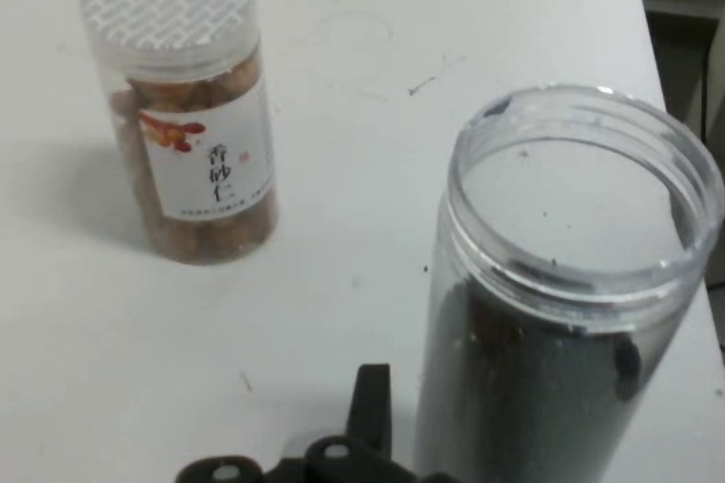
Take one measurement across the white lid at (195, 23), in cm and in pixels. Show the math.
Real size: about 6.0 cm
Opposite edges: (84, 23), (256, 23)
Size in the image = 256 - 84 = 172 px
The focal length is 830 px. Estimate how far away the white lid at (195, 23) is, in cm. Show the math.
Distance from the camera = focal length * real size / size in the image = 830 * 6.0 / 172 = 29.0 cm
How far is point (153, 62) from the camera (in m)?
0.30
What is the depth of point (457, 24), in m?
0.52
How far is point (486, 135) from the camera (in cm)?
19.5
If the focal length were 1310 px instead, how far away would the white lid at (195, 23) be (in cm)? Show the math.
Distance from the camera = focal length * real size / size in the image = 1310 * 6.0 / 172 = 45.7 cm
